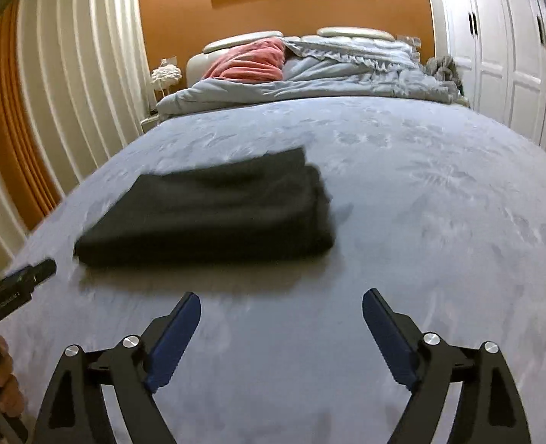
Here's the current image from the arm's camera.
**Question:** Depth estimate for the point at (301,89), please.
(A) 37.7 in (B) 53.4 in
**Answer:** A

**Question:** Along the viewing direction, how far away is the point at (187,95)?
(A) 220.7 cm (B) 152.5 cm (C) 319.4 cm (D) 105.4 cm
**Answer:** D

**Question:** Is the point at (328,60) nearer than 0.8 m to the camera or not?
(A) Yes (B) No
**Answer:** B

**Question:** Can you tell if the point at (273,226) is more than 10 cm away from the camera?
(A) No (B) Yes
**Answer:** B

